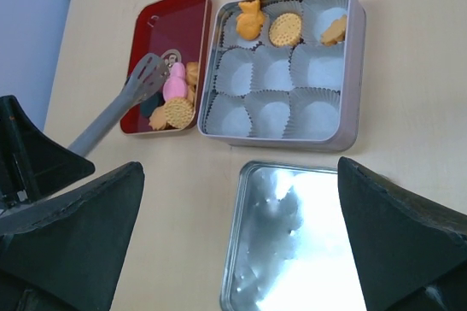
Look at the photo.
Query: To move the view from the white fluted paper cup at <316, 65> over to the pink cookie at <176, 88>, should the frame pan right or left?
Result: left
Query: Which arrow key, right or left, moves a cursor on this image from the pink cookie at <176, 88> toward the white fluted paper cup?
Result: right
